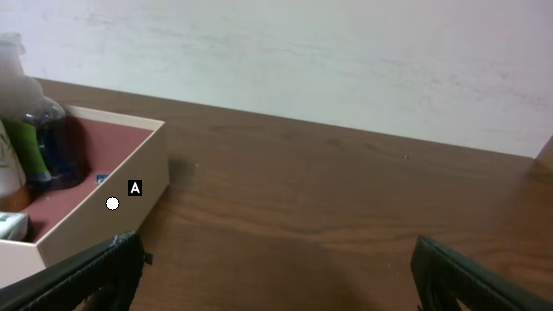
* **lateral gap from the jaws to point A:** 14.7 cm left
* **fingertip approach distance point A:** 13.8 cm
